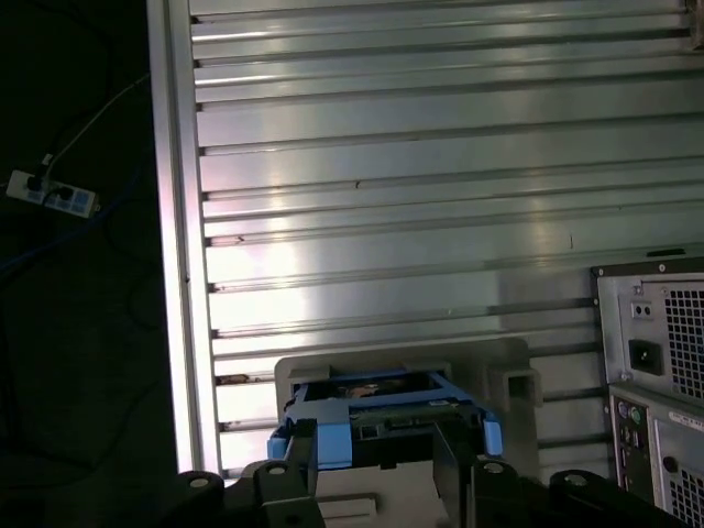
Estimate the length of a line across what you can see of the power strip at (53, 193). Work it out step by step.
Real span ≈ 7.5 cm
Edges: (50, 208), (57, 182)
Span in the image = √((57 - 50)² + (208 - 182)²) = 27 px
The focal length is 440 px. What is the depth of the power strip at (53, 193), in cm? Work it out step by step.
Distance = focal length · real span / span in the image = 440 · 7.5 / 27 = 122.2 cm
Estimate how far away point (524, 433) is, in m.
0.371
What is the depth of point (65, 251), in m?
1.183
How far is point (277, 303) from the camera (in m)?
0.377
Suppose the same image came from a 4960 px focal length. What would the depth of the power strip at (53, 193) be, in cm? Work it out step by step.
Distance = focal length · real span / span in the image = 4960 · 7.5 / 27 = 1377.8 cm
